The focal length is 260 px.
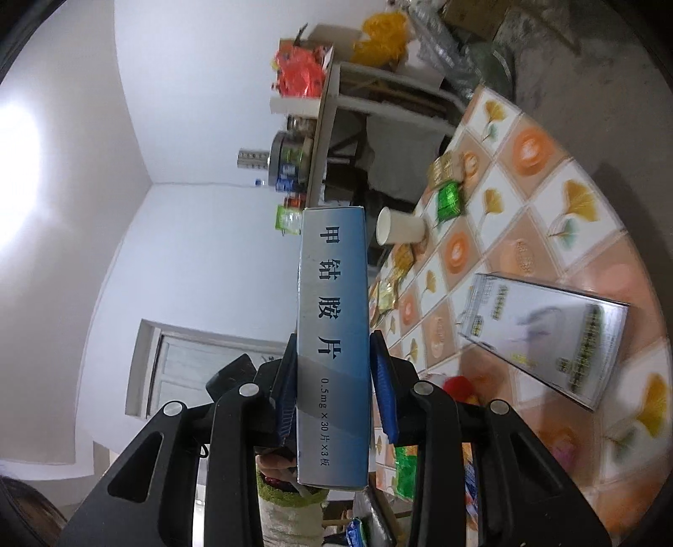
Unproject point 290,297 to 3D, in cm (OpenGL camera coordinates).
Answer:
(-35.1, -16.4, -211.5)

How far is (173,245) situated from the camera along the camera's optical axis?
2.180 metres

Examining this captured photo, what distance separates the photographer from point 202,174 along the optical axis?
2.485 m

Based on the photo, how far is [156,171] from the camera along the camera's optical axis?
7.694 feet

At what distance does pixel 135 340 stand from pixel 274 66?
2453mm

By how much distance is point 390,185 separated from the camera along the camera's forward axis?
1400 mm

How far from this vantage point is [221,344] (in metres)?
2.061

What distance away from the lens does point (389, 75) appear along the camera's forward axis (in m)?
0.994

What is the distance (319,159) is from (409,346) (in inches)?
28.41

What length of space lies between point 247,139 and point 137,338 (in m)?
2.086

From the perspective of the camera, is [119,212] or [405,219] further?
[119,212]

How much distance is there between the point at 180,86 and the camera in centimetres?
150.3

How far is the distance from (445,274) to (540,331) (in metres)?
0.245

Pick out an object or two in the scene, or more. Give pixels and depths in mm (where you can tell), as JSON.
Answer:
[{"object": "white cable box", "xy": [543, 337]}, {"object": "blue-and-white medicine box", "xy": [332, 349], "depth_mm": 99}]

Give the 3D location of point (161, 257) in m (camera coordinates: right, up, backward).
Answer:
(-1.660, 0.194, -2.103)

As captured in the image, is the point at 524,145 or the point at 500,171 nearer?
the point at 524,145

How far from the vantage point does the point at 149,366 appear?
1.817m

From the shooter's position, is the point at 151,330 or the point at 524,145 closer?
the point at 524,145
